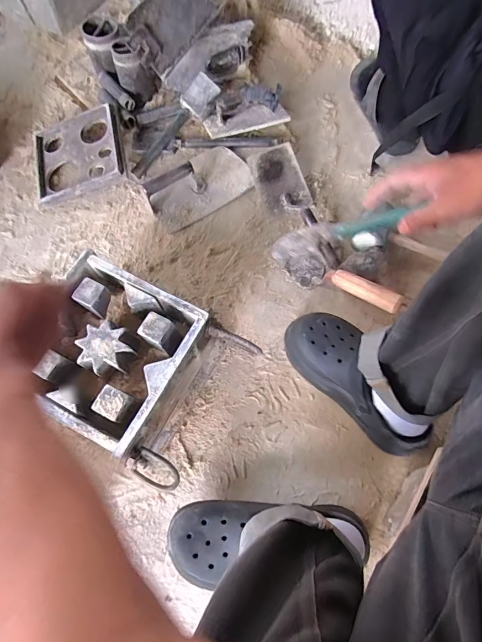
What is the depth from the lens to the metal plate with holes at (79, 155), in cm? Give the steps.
Opposite edges: (37, 171), (121, 141)
Physical size across the line of sight ≈ 18.2 cm
Size in the image = √((121 − 37)² + (171 − 141)²) = 89 px
Focal length ≈ 370 px
Depth = focal length × physical size ÷ size in the image = 370 × 18.2 ÷ 89 = 75.7 cm
